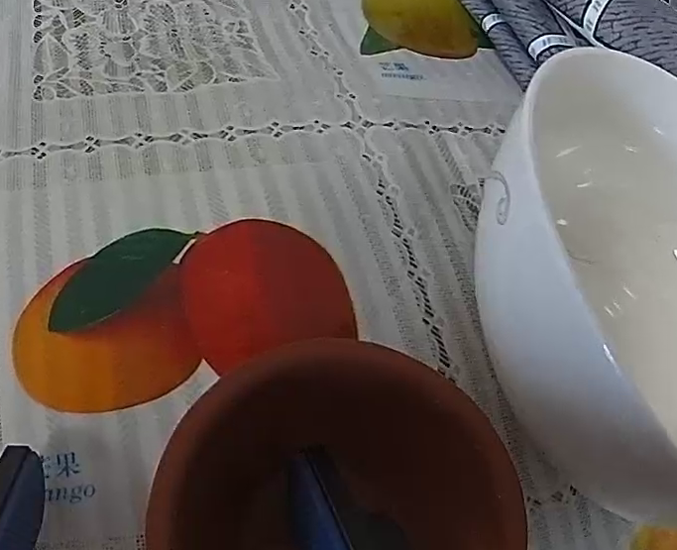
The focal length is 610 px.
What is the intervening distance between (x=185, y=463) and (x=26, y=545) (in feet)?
0.108

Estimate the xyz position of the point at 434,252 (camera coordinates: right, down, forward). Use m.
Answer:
(0.028, -0.007, 0.173)

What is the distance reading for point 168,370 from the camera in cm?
13.4

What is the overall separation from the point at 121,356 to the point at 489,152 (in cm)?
13.9

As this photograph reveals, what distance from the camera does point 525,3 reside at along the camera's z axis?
21.6 cm

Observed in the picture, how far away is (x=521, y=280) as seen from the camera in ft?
0.373

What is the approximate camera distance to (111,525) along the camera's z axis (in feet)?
0.370

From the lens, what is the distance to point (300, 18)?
0.707 ft

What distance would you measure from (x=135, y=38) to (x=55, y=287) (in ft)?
0.330

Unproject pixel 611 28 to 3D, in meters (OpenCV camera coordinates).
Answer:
(0.101, -0.084, 0.188)

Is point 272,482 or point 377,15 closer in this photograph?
point 272,482

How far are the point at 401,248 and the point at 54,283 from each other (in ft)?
0.306

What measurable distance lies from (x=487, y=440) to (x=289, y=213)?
0.270 feet

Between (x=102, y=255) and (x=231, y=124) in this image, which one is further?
(x=231, y=124)

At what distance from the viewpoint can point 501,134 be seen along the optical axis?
8.35 inches

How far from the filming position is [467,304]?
0.167 meters

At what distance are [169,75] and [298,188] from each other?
58 millimetres

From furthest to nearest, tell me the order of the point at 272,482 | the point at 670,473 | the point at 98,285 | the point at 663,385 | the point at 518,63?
the point at 518,63, the point at 663,385, the point at 98,285, the point at 272,482, the point at 670,473

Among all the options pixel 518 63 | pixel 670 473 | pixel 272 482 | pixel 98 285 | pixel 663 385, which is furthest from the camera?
pixel 518 63

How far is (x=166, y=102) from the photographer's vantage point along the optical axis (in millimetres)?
176

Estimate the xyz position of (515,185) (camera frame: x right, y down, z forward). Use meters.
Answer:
(0.035, -0.017, 0.115)

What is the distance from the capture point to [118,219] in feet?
0.494

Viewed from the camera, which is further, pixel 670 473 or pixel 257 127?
pixel 257 127
